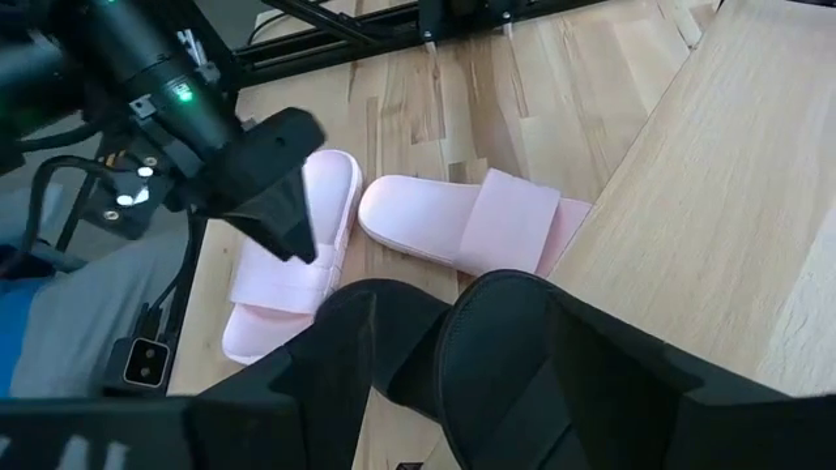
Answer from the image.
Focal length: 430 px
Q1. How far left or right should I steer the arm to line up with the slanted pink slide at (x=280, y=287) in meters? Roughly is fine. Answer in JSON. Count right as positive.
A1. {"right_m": -0.15}

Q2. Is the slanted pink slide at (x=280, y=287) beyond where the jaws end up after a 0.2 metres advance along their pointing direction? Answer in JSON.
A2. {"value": true}

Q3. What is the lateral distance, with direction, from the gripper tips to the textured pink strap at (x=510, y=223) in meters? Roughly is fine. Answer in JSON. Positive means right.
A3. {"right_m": 0.06}

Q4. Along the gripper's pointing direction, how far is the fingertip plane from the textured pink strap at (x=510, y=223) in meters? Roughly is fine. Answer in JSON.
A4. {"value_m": 0.26}

